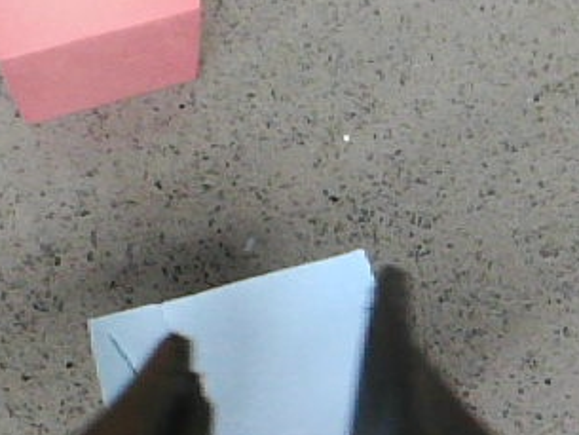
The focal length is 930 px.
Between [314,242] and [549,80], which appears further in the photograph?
[549,80]

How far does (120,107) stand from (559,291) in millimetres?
168

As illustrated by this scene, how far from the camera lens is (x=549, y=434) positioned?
320mm

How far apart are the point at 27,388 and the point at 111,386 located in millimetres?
122

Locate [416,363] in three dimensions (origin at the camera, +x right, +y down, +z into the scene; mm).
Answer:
(15, 17, 111)

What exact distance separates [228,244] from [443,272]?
0.076 metres

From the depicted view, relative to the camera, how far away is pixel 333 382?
0.638ft

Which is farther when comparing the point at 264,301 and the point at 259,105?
the point at 259,105

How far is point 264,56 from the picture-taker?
335 mm

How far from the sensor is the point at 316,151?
1.084 ft

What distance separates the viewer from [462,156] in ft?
1.108

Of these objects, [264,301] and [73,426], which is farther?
[73,426]

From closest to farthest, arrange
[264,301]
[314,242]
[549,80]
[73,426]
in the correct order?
[264,301] < [73,426] < [314,242] < [549,80]

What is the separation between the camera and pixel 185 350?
0.392 feet

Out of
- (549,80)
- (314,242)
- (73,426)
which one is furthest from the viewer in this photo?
(549,80)

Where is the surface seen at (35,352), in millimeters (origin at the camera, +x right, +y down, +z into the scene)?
(-82, 43, 302)

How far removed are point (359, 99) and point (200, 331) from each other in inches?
6.47

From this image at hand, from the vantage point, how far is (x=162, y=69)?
1.012 feet

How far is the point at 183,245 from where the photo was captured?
316 mm

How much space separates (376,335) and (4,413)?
0.205m

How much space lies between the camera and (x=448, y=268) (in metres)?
0.328

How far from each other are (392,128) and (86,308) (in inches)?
4.90

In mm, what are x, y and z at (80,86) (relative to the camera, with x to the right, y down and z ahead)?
(-67, -42, 298)
